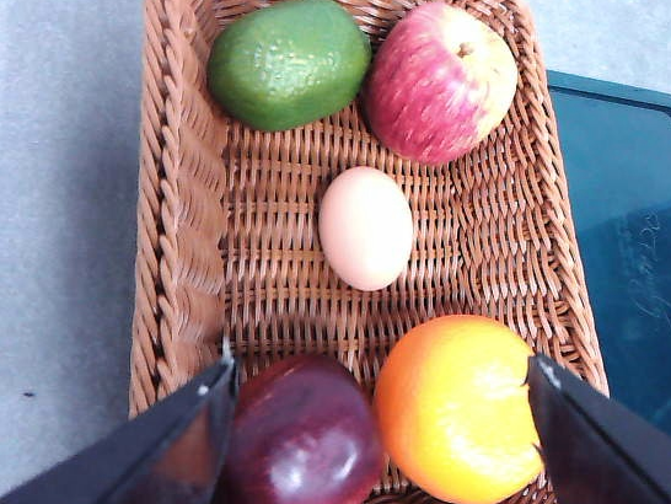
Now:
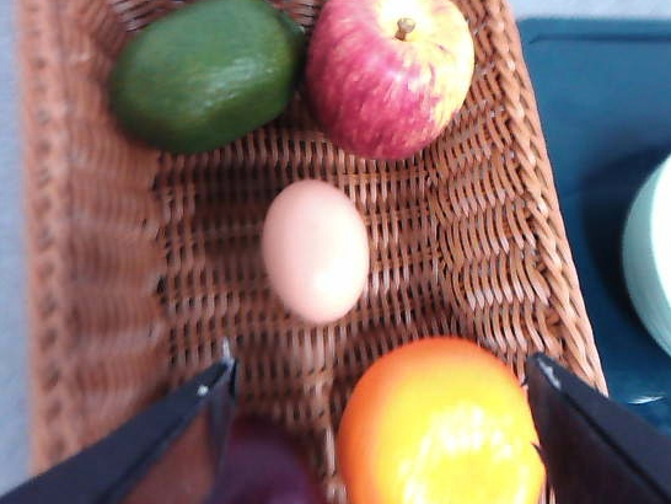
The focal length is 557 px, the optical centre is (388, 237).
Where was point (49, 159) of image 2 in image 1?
[168, 106]
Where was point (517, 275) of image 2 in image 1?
[533, 272]
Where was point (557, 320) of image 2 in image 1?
[566, 309]
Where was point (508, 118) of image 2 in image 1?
[534, 140]
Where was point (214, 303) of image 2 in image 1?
[267, 266]
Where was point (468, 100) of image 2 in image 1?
[501, 122]
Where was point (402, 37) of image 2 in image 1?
[463, 57]
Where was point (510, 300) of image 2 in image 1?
[524, 293]
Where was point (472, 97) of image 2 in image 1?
[503, 121]
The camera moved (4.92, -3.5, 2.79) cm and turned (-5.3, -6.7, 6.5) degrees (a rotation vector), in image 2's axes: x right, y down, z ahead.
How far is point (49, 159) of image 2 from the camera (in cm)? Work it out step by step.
Same point in image 1: (168, 106)
Lens distortion: small
Without the rotation = (168, 106) rotated by (5.3, 6.7, -6.5) degrees = (220, 79)
Shift in x = 220 - 49 = 171 px
Pixels from centre = 220 - 388 = -168 px
Depth = (focal length * move right - pixels from centre * move ahead) / shift = (557 * 4.92 - (-168) * 2.79) / 171 = (2740.44 - (-468.72)) / 171 = 3209.16 / 171 = 18.8 cm
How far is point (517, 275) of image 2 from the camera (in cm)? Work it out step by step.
Same point in image 1: (533, 272)
Lens distortion: small
Without the rotation = (533, 272) rotated by (5.3, 6.7, -6.5) degrees = (605, 200)
Shift in x = 605 - 517 = 88 px
Pixels from centre = 605 - 388 = 217 px
Depth = (focal length * move right - pixels from centre * move ahead) / shift = (557 * 4.92 - 217 * 2.79) / 88 = (2740.44 - 605.43) / 88 = 2135.01 / 88 = 24.3 cm
